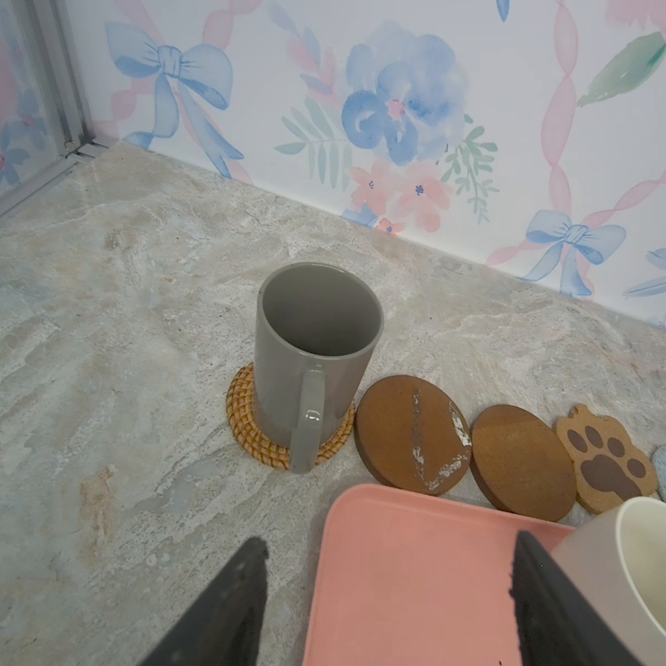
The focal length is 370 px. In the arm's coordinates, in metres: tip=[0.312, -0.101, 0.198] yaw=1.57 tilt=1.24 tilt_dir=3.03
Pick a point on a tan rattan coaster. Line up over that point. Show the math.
Tan rattan coaster: pixel (271, 454)
Where the gripper would land: (285, 653)
Error right in the picture ≈ -0.030 m
Error up in the picture ≈ 0.113 m
Picture right, in the arm's axes = (cos(yaw), sin(yaw)) = (cos(1.57), sin(1.57)) = (0.001, 1.000)
Picture up, in the arm's axes = (-sin(yaw), cos(yaw)) = (-1.000, 0.001)
Move = error right × picture right + error up × picture up = -0.030 × (0.001, 1.000) + 0.113 × (-1.000, 0.001) = (-0.113, -0.030) m
Target = tip + move = (0.312, -0.101) + (-0.113, -0.030) = (0.199, -0.131) m
Length of the move = √((-0.113)² + (-0.030)²) = 0.117 m
Lined up before the move (within 0.02 m)? 0.117 ≥ 0.02, so no
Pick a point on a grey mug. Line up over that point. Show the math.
Grey mug: pixel (319, 320)
Where the gripper would land: (285, 653)
Error right in the picture ≈ -0.014 m (as if seen from straight overhead; perspective puts the point's pixel right of the landing spot)
Error up in the picture ≈ 0.180 m
Picture right, in the arm's axes = (cos(yaw), sin(yaw)) = (cos(1.57), sin(1.57)) = (0.001, 1.000)
Picture up, in the arm's axes = (-sin(yaw), cos(yaw)) = (-1.000, 0.001)
Move = error right × picture right + error up × picture up = -0.014 × (0.001, 1.000) + 0.180 × (-1.000, 0.001) = (-0.180, -0.014) m
Target = tip + move = (0.312, -0.101) + (-0.180, -0.014) = (0.132, -0.115) m
Length of the move = √((-0.180)² + (-0.014)²) = 0.181 m
Lined up before the move (within 0.02 m)? 0.181 ≥ 0.02, so no
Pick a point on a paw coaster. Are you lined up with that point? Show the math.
Paw coaster: pixel (615, 473)
Where the gripper would land: (285, 653)
Error right in the picture ≈ 0.311 m
Error up in the picture ≈ 0.141 m
Picture right, in the arm's axes = (cos(yaw), sin(yaw)) = (cos(1.57), sin(1.57)) = (0.001, 1.000)
Picture up, in the arm's axes = (-sin(yaw), cos(yaw)) = (-1.000, 0.001)
Move = error right × picture right + error up × picture up = 0.311 × (0.001, 1.000) + 0.141 × (-1.000, 0.001) = (-0.141, 0.311) m
Target = tip + move = (0.312, -0.101) + (-0.141, 0.311) = (0.171, 0.210) m
Length of the move = √((-0.141)² + 0.311²) = 0.341 m
Lined up (within 0.02 m)? 0.341 ≥ 0.02, so no
